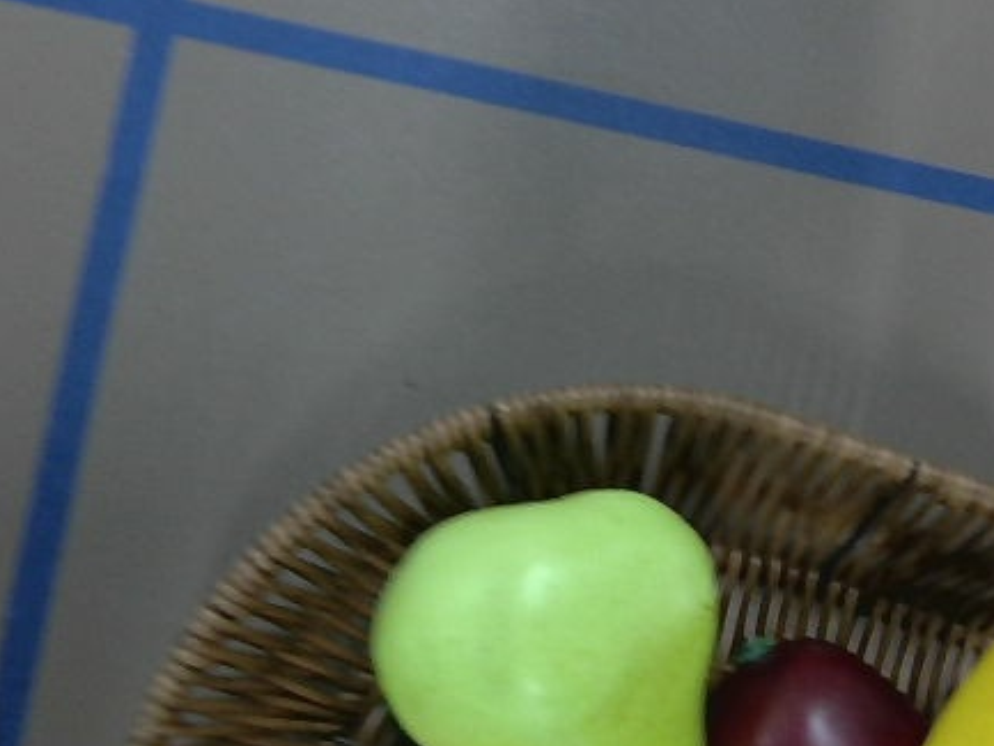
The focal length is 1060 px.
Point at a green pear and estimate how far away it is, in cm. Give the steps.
Pixel: (542, 630)
Edge pixels: (371, 663), (705, 690)
Span in pixels = √((705 - 371)² + (690 - 663)²) = 335 px
Physical span ≈ 7.2 cm
Depth = focal length × physical span / span in pixels = 1060 × 7.2 / 335 = 22.8 cm
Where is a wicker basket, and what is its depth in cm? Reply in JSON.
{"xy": [873, 549], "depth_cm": 28.0}
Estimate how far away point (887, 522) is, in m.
0.273
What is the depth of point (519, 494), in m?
0.262
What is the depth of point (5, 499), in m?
0.266
